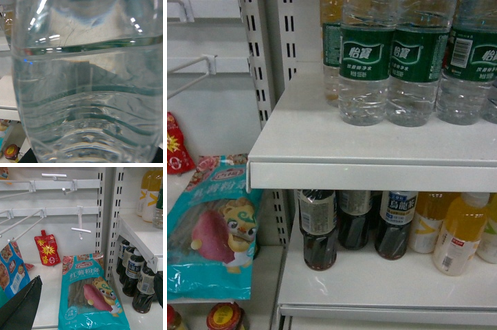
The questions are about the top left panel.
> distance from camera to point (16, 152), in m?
That's 0.658 meters.
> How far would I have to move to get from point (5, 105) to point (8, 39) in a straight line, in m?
Best guess: 0.167 meters.
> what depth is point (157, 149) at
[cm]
Point (157, 149) sits about 8.2 centimeters away.
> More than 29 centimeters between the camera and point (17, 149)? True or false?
True.
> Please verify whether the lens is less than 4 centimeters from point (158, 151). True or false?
False.
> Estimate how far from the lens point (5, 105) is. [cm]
Its depth is about 33.4 centimeters.
